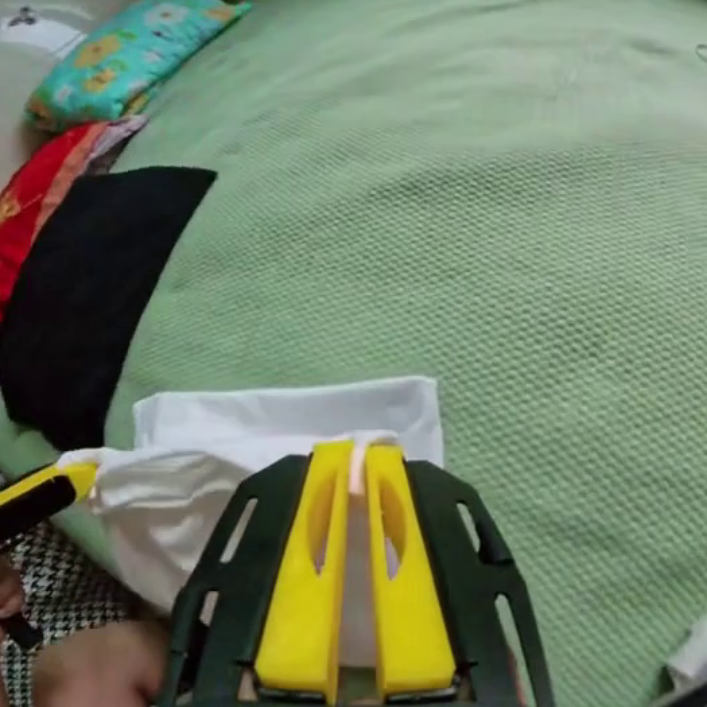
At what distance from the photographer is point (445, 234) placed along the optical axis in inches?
12.09

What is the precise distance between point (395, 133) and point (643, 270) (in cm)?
27.3

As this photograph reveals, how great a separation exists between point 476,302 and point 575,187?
149mm

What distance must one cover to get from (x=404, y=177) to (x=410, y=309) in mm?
143

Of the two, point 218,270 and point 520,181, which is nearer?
point 520,181

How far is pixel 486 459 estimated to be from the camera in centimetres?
23.0

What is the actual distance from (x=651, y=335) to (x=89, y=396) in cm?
55.2

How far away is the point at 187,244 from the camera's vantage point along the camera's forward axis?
0.42 m

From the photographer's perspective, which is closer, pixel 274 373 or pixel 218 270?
pixel 274 373

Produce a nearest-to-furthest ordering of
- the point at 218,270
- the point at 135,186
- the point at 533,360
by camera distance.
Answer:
1. the point at 533,360
2. the point at 218,270
3. the point at 135,186

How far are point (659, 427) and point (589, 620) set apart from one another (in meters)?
0.13

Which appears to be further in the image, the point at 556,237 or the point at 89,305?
the point at 89,305

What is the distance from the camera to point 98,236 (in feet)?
1.45

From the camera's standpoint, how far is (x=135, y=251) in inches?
16.81

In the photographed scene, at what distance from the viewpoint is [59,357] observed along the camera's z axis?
0.40 meters

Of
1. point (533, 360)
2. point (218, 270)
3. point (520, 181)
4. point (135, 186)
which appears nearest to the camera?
point (533, 360)

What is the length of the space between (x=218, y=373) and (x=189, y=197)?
0.26 meters

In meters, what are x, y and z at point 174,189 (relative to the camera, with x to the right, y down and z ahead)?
(-0.228, -0.225, 0.453)

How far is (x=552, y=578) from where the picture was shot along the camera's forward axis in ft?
0.61

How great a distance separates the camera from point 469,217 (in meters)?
0.31

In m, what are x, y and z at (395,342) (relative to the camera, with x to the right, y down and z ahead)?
(0.031, -0.009, 0.284)

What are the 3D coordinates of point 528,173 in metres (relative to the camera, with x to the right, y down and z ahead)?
(0.150, -0.168, 0.304)

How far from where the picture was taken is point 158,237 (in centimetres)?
43.2
